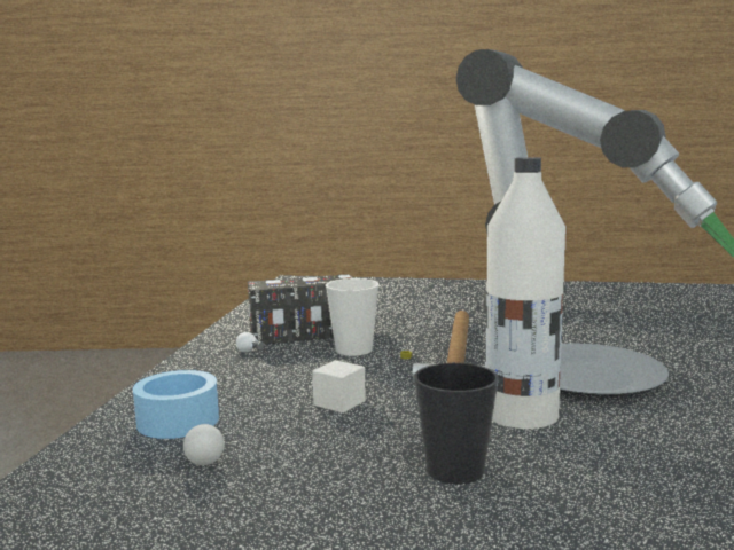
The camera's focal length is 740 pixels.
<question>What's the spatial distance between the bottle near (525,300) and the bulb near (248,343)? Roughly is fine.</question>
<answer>49 centimetres</answer>
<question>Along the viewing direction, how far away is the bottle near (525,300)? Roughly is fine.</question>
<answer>83 centimetres</answer>
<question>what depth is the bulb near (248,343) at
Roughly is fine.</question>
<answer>115 centimetres</answer>
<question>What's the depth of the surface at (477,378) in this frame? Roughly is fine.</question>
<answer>77 centimetres</answer>
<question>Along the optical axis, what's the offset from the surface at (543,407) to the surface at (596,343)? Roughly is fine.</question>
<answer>31 centimetres</answer>
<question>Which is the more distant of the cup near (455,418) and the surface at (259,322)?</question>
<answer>The surface at (259,322)</answer>
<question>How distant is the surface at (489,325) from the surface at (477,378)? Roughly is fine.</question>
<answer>11 centimetres</answer>
